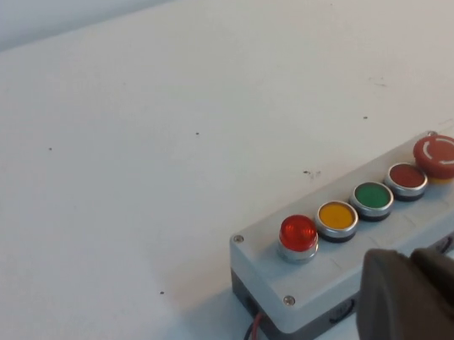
Prompt: How far off is the button at (337, 219) from whoever took this picture? No need to be exact.
Response: 35 centimetres

Prompt: I need the width of the button at (337, 219). No need to be exact.
Response: 3 centimetres

